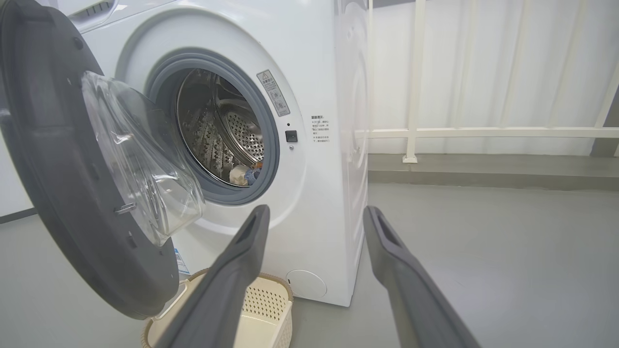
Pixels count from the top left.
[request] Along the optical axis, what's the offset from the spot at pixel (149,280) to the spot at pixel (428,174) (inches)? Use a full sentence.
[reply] The extra depth of the spot at pixel (428,174) over the spot at pixel (149,280) is 34.5 inches.
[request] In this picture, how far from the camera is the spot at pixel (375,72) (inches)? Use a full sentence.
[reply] The spot at pixel (375,72) is at a depth of 47.6 inches.
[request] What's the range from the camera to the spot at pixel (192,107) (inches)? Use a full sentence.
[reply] From where the picture was taken, the spot at pixel (192,107) is about 27.6 inches away.
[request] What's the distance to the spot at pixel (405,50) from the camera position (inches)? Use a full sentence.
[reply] From the lens, the spot at pixel (405,50) is about 44.5 inches away.
